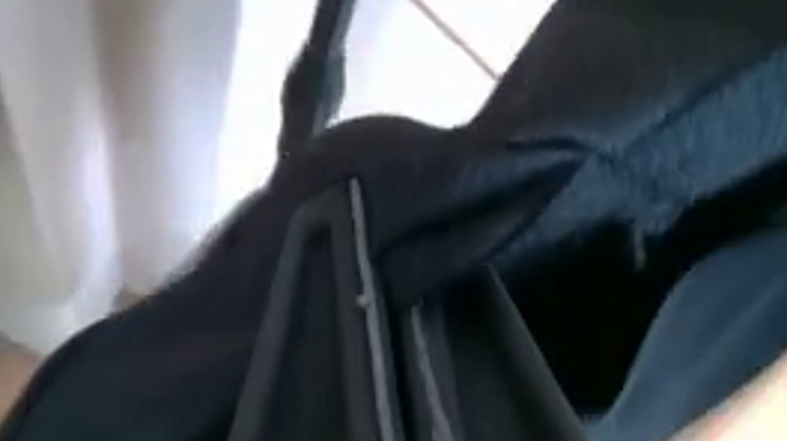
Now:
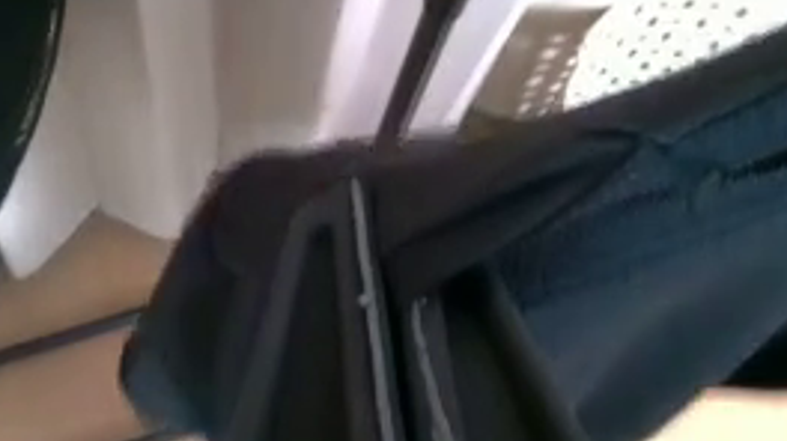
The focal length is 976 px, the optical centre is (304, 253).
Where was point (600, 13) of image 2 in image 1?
hidden
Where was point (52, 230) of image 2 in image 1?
out of view
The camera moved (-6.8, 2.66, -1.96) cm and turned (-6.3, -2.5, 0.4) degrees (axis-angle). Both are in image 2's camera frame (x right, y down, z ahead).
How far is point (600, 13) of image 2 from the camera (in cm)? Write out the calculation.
Same point in image 1: hidden, so can't triangulate
Depth ≈ 115.3 cm
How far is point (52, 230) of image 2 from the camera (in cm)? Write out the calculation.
Same point in image 1: out of view, so can't triangulate
Depth ≈ 120.0 cm
